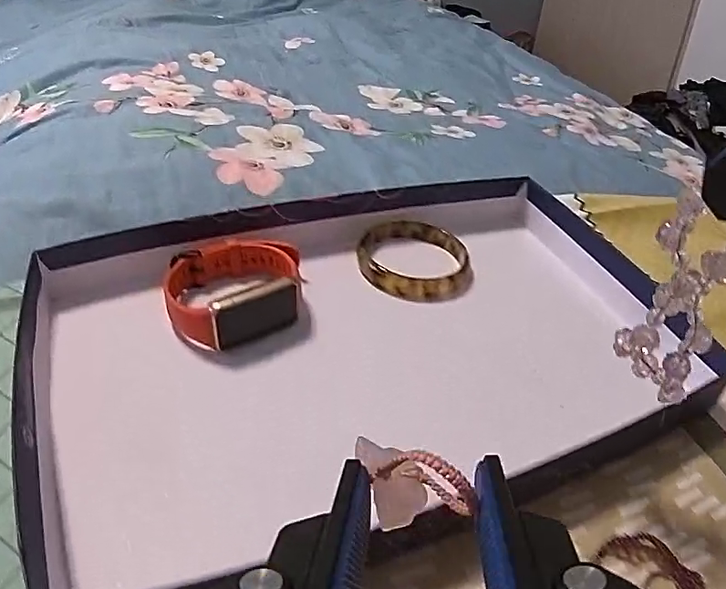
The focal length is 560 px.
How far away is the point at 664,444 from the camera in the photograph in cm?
22.5

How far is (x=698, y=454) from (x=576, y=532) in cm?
8.3

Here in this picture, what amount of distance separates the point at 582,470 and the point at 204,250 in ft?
0.677

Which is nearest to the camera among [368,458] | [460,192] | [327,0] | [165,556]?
[368,458]

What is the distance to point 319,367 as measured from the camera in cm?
24.7

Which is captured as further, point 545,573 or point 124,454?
point 124,454

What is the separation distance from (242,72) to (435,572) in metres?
0.815

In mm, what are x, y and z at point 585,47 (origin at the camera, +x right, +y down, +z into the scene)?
(966, -1129, 2214)

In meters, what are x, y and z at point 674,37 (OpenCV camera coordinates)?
(1.144, -1.002, 1.731)

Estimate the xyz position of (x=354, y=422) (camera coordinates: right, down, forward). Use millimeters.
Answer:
(-4, 52, 225)

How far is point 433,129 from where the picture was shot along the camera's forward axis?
729 millimetres

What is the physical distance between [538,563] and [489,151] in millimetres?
642

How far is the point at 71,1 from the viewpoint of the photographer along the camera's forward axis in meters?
1.363

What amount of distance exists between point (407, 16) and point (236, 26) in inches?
17.54

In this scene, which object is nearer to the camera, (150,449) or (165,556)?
(165,556)

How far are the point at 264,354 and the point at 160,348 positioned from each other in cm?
4.9

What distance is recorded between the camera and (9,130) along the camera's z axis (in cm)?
57.5

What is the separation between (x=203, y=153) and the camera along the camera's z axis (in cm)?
52.0

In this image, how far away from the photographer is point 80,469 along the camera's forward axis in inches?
7.60

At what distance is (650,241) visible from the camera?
366 mm

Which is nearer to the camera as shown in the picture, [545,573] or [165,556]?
[545,573]

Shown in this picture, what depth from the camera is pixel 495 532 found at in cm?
9.1

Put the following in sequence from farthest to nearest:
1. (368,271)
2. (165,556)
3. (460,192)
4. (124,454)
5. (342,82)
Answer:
(342,82) → (460,192) → (368,271) → (124,454) → (165,556)
